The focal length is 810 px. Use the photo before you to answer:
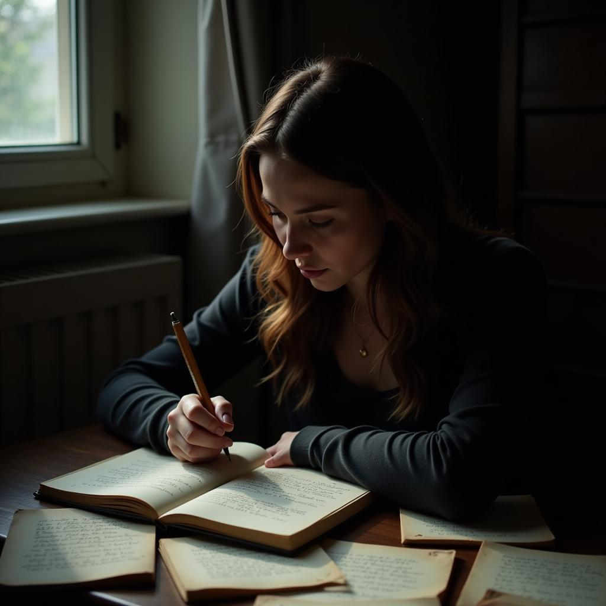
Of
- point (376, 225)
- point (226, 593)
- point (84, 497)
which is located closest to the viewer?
point (226, 593)

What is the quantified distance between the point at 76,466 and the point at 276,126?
24.4 inches

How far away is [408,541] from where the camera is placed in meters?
1.01

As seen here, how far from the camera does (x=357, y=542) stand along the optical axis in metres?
1.01

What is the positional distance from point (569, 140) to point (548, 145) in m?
0.06

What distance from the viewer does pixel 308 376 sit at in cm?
150

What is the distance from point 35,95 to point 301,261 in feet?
3.46

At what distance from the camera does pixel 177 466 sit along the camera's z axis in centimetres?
123

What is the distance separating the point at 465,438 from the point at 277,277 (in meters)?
0.52

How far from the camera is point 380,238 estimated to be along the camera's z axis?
1.35 m

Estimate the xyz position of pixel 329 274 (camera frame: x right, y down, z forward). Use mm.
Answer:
(43, -46, 1320)

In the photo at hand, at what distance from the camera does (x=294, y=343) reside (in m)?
1.51

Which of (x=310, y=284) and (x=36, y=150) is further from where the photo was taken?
(x=36, y=150)

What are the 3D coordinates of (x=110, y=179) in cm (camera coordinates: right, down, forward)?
(-52, -34, 222)

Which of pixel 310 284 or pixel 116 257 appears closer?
pixel 310 284

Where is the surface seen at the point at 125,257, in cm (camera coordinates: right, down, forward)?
(-44, -11, 200)

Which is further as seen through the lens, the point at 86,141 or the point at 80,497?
the point at 86,141

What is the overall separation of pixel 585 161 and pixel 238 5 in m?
1.05

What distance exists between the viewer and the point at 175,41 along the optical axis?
217 cm

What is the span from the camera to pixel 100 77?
7.02 ft

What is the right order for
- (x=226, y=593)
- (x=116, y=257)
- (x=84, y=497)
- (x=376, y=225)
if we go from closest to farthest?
1. (x=226, y=593)
2. (x=84, y=497)
3. (x=376, y=225)
4. (x=116, y=257)

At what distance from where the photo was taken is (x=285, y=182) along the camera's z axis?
125 cm

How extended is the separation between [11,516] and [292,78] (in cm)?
80
